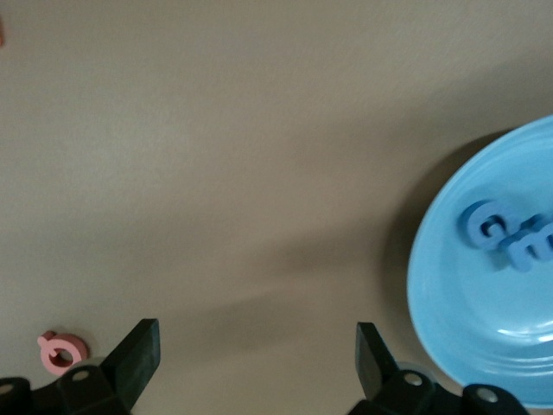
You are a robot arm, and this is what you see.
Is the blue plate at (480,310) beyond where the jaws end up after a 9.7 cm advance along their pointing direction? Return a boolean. false
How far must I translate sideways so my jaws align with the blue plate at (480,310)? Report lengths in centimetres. Best guess: 15.5 cm right.
